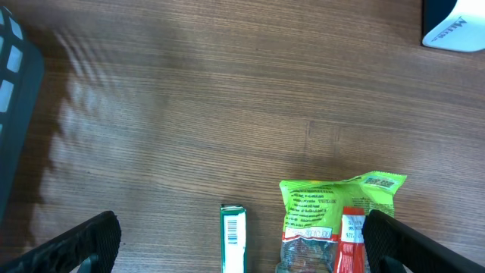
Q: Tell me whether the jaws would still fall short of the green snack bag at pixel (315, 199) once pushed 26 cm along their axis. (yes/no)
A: no
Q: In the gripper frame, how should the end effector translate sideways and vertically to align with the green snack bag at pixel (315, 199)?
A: You'd move 0.071 m to the right and 0.088 m down.
